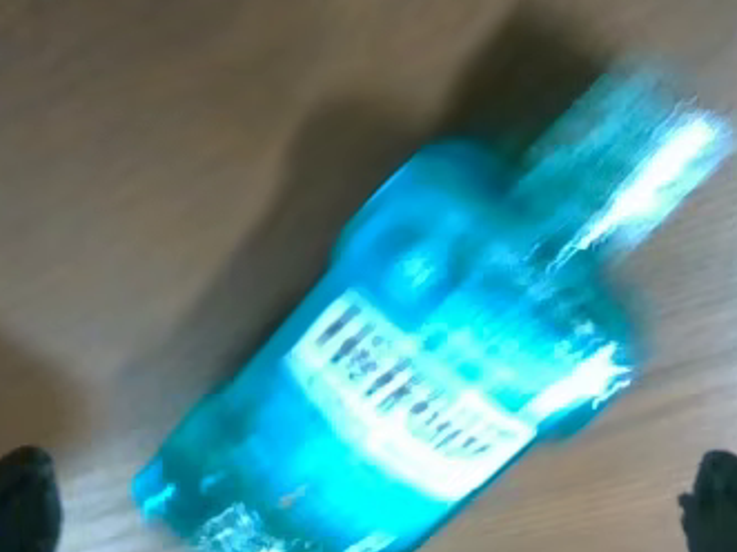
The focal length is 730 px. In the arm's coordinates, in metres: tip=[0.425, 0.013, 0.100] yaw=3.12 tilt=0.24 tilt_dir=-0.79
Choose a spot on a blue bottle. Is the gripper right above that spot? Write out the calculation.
Blue bottle: pixel (448, 357)
Going straight down, the gripper lands at: (427, 296)
Error right in the image ≈ 0.006 m
Error up in the image ≈ -0.014 m
Image right, in the arm's axes = (cos(yaw), sin(yaw)) = (cos(3.12), sin(3.12)) = (-1.000, 0.022)
Image up, in the arm's axes = (-sin(yaw), cos(yaw)) = (-0.022, -1.000)
Move = error right * image right + error up * image up = 0.006 * (-1.000, 0.022) + (-0.014) * (-0.022, -1.000) = (-0.006, 0.014) m
New position = tip + move = (0.425, 0.013) + (-0.006, 0.014) = (0.419, 0.027) m
Length of the move = sqrt((-0.006)^2 + 0.014^2) = 0.015 m
Lined up (within 0.02 m)? 0.015 < 0.02, so yes
